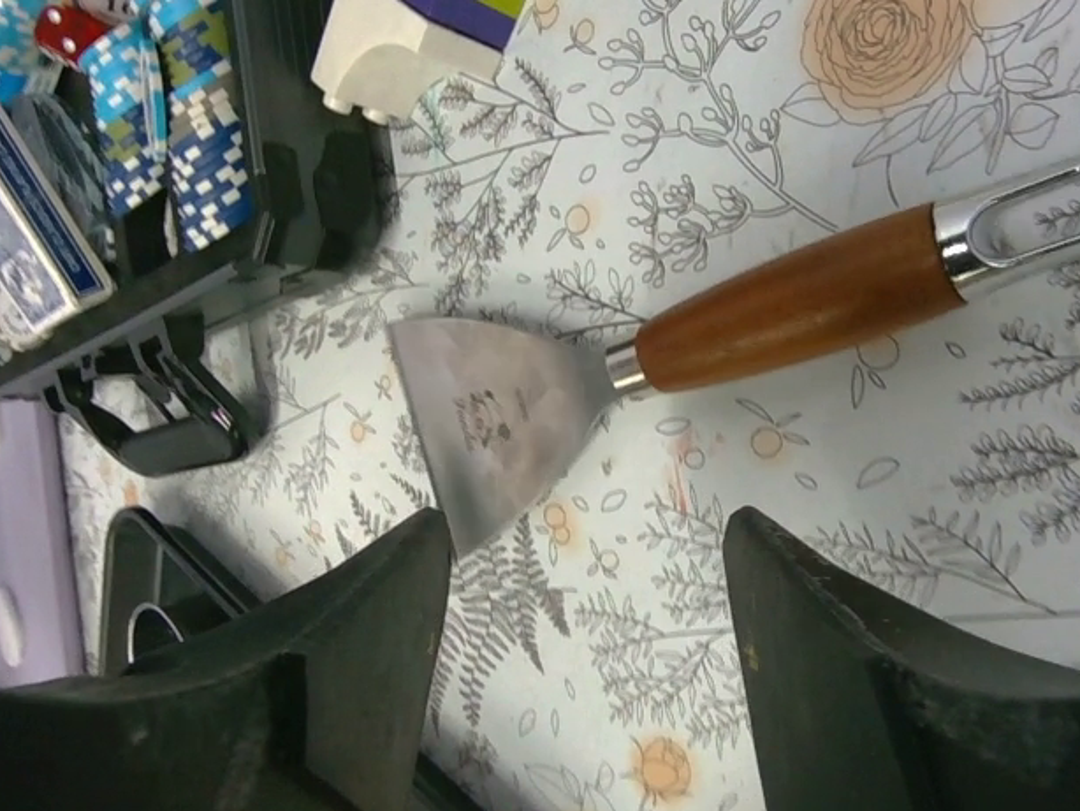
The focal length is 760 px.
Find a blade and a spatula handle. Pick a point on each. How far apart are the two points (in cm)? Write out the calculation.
Blade: pixel (507, 387), depth ≈ 24.2 cm
Spatula handle: pixel (859, 285), depth ≈ 15.8 cm
Difference across the image ≈ 8.4 cm
Depth difference = 24.2 − 15.8 = 8.4 cm
Total distance = √(difference across the image² + depth difference²) = √(8.4² + 8.4²) = 11.9 cm
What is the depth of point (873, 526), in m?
0.185
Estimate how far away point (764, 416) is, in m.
0.200
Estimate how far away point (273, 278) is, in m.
0.268
